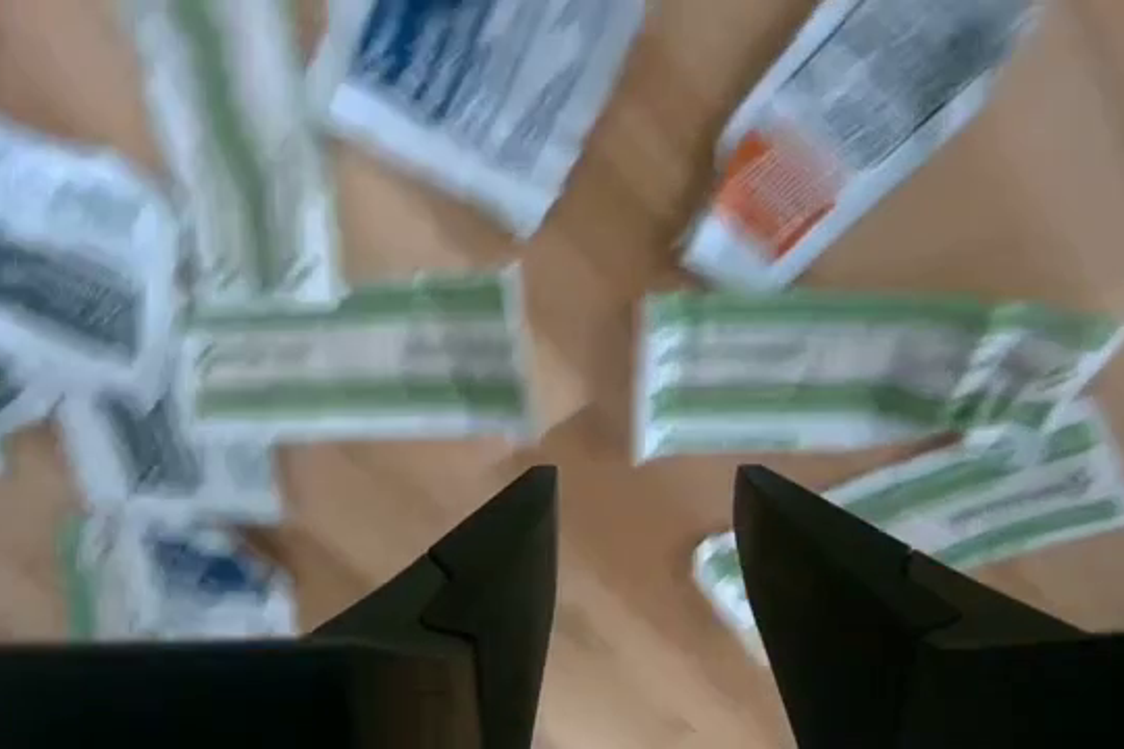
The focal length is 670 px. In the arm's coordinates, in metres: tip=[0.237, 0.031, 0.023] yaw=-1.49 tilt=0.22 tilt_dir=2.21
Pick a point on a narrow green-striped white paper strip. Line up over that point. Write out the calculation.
Narrow green-striped white paper strip: pixel (219, 55)
Going straight down, the gripper lands at: (675, 386)
Gap right in the picture: about -0.086 m
Gap up in the picture: about 0.063 m
Picture right, in the arm's axes = (cos(yaw), sin(yaw)) = (cos(-1.49), sin(-1.49)) = (0.081, -0.997)
Picture up, in the arm's axes = (-sin(yaw), cos(yaw)) = (0.997, 0.081)
Move = gap right * picture right + gap up * picture up = -0.086 * (0.081, -0.997) + 0.063 * (0.997, 0.081) = (0.056, 0.091) m
New position = tip + move = (0.237, 0.031) + (0.056, 0.091) = (0.293, 0.122) m
Length of the move = sqrt(0.056^2 + 0.091^2) = 0.107 m
Already lined up (within 0.02 m)? 0.107 >= 0.02, so no
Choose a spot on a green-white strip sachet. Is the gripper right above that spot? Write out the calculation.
Green-white strip sachet: pixel (802, 371)
Going straight down, the gripper lands at: (675, 386)
Gap right in the picture: about 0.026 m
Gap up in the picture: about 0.006 m
Picture right, in the arm's axes = (cos(yaw), sin(yaw)) = (cos(-1.49), sin(-1.49)) = (0.081, -0.997)
Picture up, in the arm's axes = (-sin(yaw), cos(yaw)) = (0.997, 0.081)
Move = gap right * picture right + gap up * picture up = 0.026 * (0.081, -0.997) + 0.006 * (0.997, 0.081) = (0.008, -0.025) m
New position = tip + move = (0.237, 0.031) + (0.008, -0.025) = (0.245, 0.006) m
Length of the move = sqrt(0.008^2 + (-0.025)^2) = 0.026 m
Lined up (within 0.02 m)? 0.026 >= 0.02, so no
